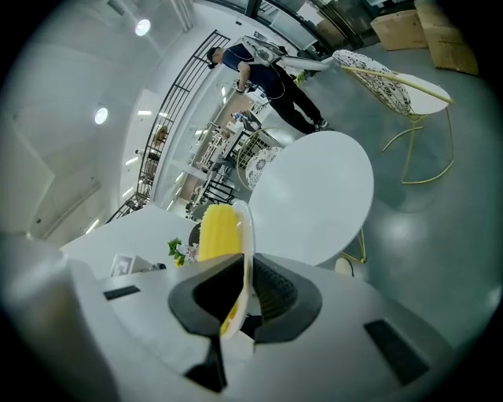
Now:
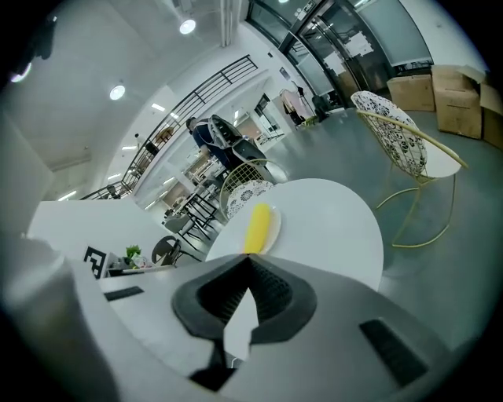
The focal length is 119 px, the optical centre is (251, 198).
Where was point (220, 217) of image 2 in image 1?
[239, 194]
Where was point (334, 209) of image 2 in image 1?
[335, 150]
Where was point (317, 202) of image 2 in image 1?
[322, 149]
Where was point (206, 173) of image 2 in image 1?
[212, 158]
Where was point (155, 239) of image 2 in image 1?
[187, 230]
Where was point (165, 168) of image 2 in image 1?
[172, 166]
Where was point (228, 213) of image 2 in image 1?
[249, 184]
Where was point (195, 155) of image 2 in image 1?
[196, 144]
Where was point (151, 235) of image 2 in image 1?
[182, 228]
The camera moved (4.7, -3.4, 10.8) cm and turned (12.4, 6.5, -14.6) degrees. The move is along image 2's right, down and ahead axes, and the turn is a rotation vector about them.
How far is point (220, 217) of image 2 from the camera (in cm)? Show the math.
Same point in image 1: (239, 194)
Lens distortion: small
Without the rotation = (239, 194) rotated by (-12.4, -6.5, 14.6) degrees = (223, 215)
Disparity in x = 223 - 220 = 3 px, too small to triangulate
Estimated depth ≈ 263.2 cm
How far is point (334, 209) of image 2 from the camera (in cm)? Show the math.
Same point in image 1: (335, 150)
Lens distortion: too large to triangulate
Estimated depth ≈ 22.5 cm
